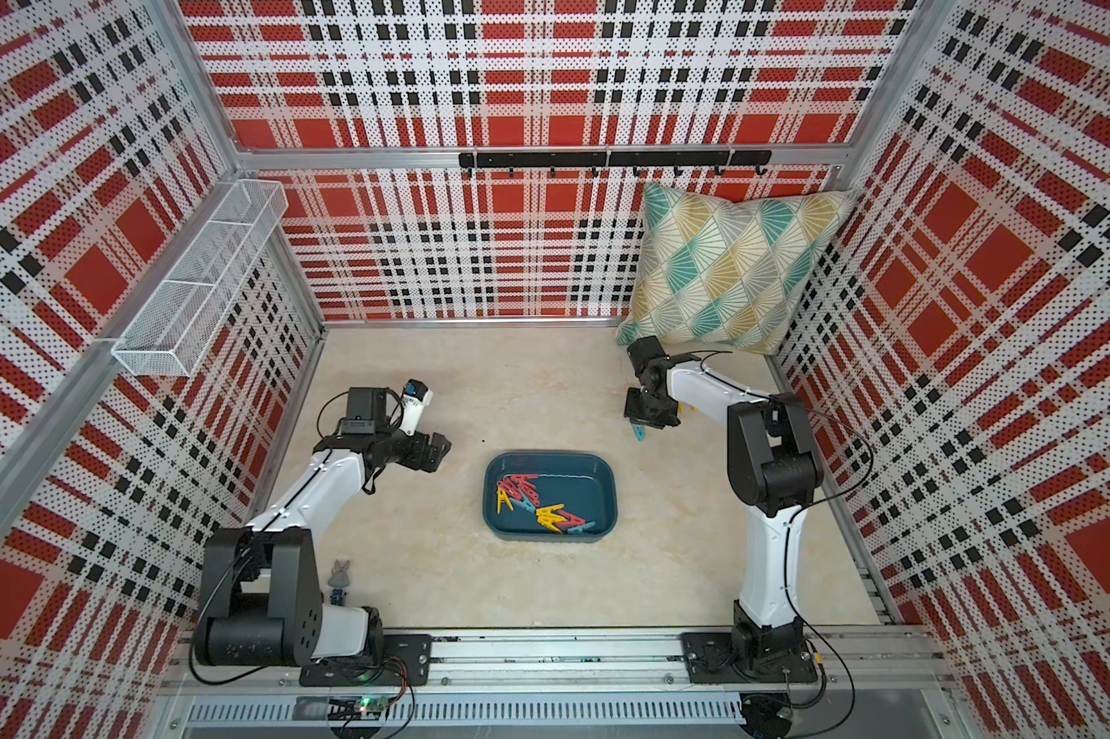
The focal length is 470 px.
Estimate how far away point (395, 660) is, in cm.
74.6
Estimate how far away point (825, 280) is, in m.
1.033
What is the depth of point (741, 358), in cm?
117.0
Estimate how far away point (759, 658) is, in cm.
66.0
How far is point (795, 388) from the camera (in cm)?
115.4
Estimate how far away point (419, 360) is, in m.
1.172
